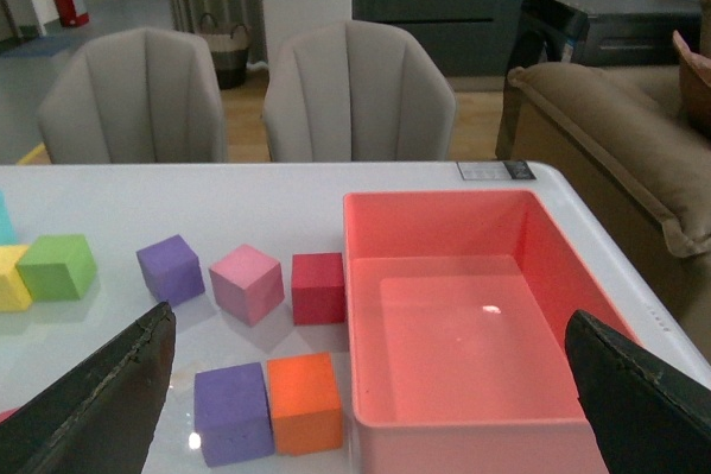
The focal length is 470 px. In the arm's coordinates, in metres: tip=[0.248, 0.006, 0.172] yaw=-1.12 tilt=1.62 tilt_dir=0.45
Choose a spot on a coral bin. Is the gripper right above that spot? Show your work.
Coral bin: at (474, 454)
Where the gripper would land: below the image
Error right in the image ≈ 0.095 m
Error up in the image ≈ 0.162 m
Image right, in the arm's axes = (cos(yaw), sin(yaw)) = (cos(-1.12), sin(-1.12)) = (0.436, -0.900)
Image up, in the arm's axes = (-sin(yaw), cos(yaw)) = (0.900, 0.436)
Move = error right × image right + error up × image up = 0.095 × (0.436, -0.900) + 0.162 × (0.900, 0.436) = (0.187, -0.015) m
Goal = tip + move = (0.248, 0.006) + (0.187, -0.015) = (0.435, -0.009) m
Distance to move = √(0.187² + (-0.015)²) = 0.188 m
Lined up (within 0.02 m)? 0.188 ≥ 0.02, so no
